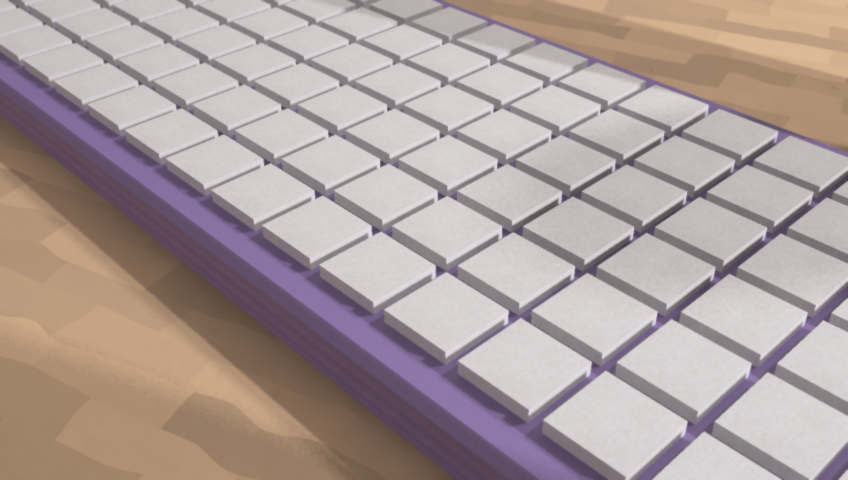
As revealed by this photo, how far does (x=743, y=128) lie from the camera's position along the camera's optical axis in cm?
22.4

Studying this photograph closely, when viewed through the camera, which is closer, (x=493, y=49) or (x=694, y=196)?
(x=694, y=196)

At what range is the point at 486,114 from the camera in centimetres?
23.6

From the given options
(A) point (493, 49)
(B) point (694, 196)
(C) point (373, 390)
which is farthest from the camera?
(A) point (493, 49)

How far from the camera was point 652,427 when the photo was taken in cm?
14.7

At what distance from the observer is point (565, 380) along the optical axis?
15.5cm

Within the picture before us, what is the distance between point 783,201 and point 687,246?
1.09 inches

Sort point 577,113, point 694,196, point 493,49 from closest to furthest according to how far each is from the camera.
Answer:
point 694,196 < point 577,113 < point 493,49

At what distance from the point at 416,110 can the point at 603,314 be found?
0.283 feet

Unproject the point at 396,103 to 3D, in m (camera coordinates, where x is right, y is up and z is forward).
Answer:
(-0.007, 0.035, 0.239)

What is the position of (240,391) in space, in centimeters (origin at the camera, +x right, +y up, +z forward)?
(-3.5, -2.9, 17.8)

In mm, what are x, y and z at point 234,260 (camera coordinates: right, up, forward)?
(-38, -4, 190)

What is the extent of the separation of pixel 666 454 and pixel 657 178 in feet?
0.255

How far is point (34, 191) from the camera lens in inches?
9.33

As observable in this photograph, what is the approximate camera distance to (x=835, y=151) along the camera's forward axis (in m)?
0.221

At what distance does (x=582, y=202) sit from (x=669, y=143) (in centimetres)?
3.4

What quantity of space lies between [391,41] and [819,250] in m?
0.134

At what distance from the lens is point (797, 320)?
167 millimetres

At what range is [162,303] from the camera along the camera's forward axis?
0.200 metres

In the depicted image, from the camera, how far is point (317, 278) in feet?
0.602

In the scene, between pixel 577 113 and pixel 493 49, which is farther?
pixel 493 49

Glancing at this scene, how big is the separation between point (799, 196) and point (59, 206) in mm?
173

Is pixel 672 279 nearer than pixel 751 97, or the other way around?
pixel 672 279
